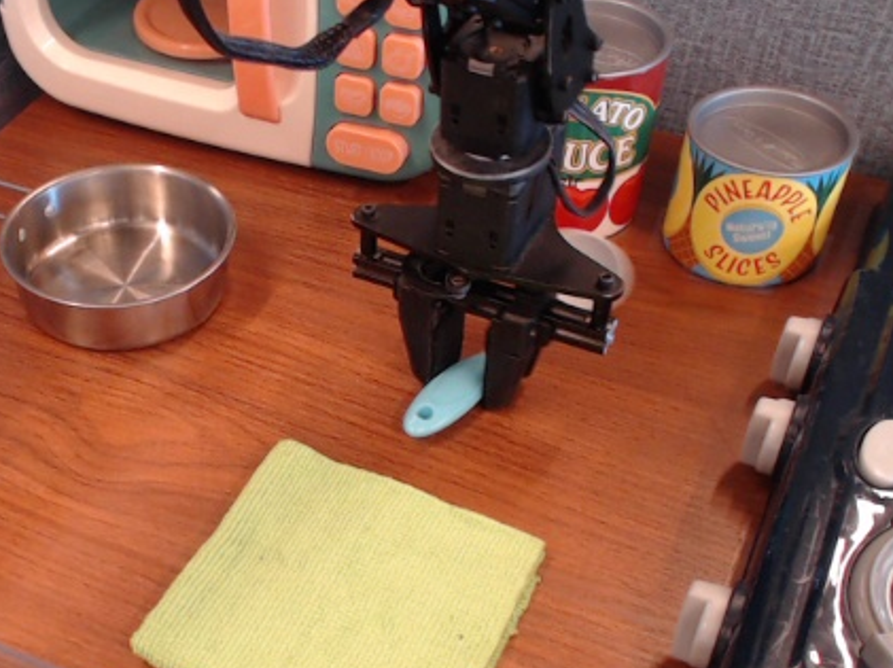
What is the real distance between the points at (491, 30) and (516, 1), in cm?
1.1
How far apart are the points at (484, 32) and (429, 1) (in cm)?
4.7
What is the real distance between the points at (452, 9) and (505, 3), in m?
0.025
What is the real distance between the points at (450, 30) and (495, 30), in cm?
2.4
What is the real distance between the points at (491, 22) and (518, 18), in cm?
1.4
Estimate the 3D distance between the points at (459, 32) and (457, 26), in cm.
1.0
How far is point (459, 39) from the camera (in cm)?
38.6
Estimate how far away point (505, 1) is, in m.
0.355
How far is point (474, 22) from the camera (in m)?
0.350
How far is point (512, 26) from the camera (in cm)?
36.0
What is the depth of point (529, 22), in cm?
36.8
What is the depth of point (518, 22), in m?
0.361
